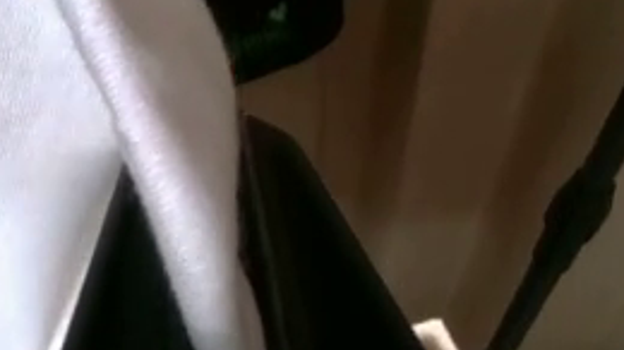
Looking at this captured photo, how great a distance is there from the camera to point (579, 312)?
1092mm

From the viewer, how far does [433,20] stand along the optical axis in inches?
31.47

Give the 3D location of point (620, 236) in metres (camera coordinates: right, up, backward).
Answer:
(0.334, -0.069, -0.940)

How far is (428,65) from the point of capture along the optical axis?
84.8 centimetres

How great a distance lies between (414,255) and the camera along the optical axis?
1132 mm

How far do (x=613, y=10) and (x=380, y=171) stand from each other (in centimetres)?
37.1

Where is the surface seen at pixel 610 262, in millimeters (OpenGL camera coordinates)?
(341, -103, -988)

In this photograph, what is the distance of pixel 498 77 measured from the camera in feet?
2.832

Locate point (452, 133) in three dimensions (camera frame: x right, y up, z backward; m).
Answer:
(0.155, 0.047, -0.935)

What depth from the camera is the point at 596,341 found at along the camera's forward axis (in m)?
1.139

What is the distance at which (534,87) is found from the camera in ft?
2.755

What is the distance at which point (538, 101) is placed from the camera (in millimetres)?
847

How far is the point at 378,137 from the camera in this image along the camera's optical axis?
0.979 m
